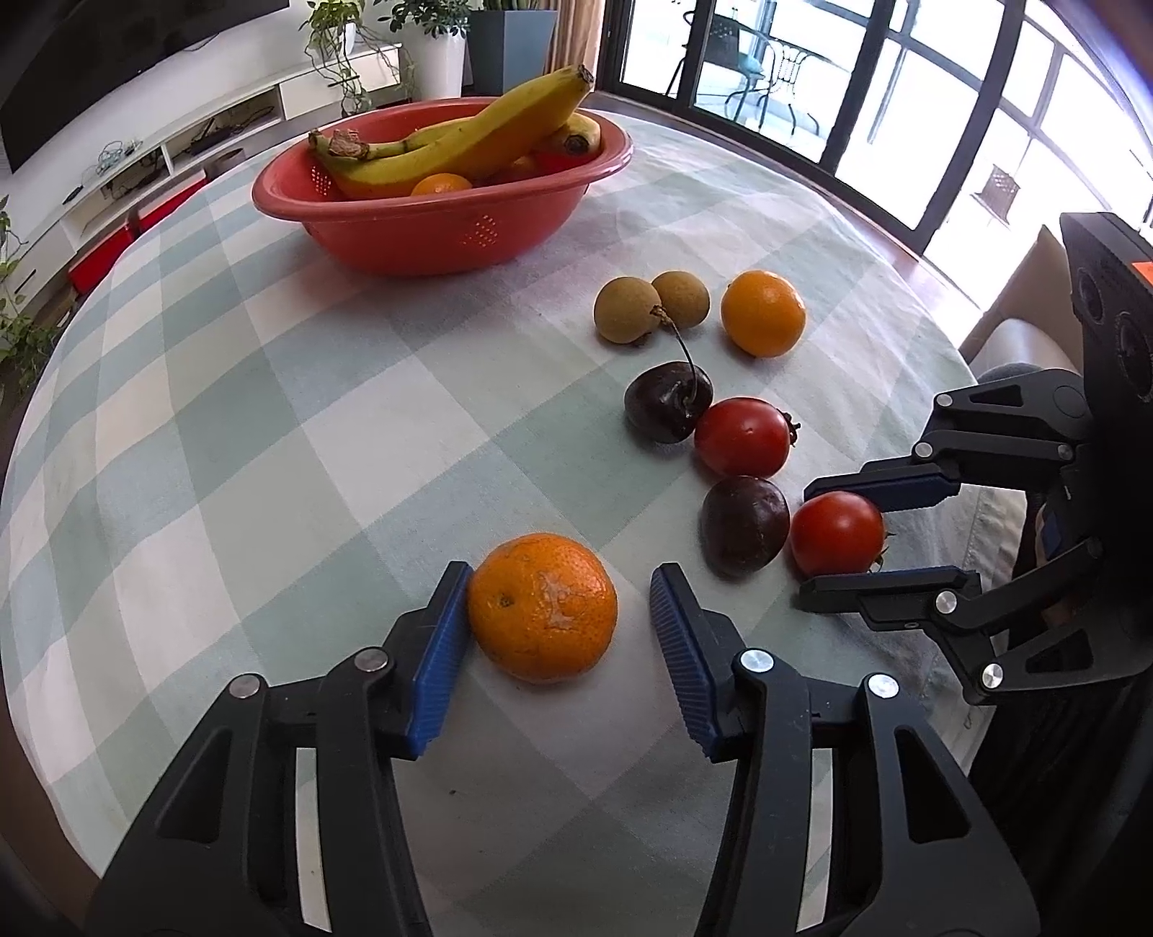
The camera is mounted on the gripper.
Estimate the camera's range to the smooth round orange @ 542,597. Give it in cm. Around 9.7 cm
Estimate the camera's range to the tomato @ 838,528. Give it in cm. Around 11.7 cm
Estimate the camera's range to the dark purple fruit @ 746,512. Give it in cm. Around 12.0 cm
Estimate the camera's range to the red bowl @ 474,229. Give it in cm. Around 15.8 cm
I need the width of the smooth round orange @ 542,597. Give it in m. Around 0.036 m
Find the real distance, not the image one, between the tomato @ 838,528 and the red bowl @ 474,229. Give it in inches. Around 6.7 in
